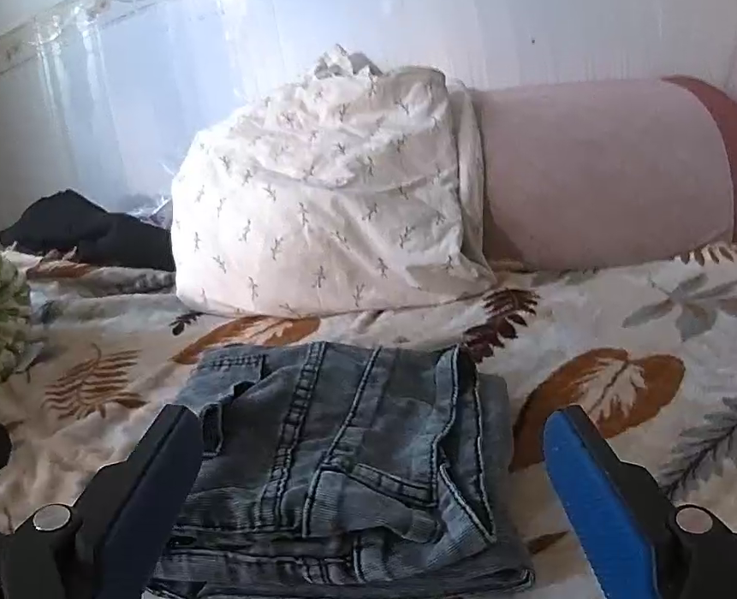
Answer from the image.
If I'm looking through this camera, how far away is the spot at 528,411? Approximately 37.7 cm
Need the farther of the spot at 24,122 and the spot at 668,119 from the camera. The spot at 24,122
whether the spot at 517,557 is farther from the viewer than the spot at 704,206 No
